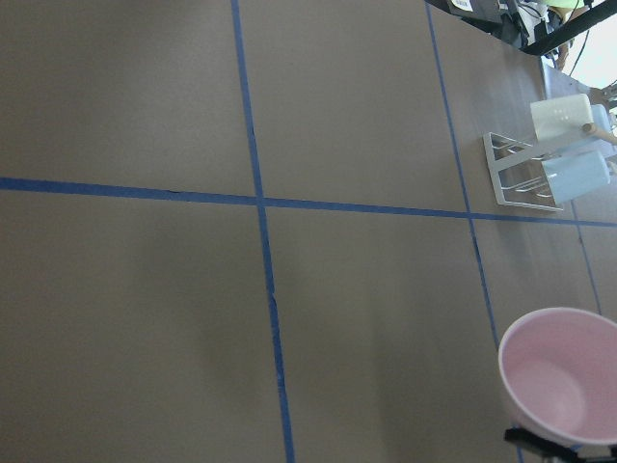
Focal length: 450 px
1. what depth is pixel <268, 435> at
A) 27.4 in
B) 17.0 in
B
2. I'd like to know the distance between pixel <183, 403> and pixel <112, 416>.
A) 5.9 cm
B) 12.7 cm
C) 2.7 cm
A
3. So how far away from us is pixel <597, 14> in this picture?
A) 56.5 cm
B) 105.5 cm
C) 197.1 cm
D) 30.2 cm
B
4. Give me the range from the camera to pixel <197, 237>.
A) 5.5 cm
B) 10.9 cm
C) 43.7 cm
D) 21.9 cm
C
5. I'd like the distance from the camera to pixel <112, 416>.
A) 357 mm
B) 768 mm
A
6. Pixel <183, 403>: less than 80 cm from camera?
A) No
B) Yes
B
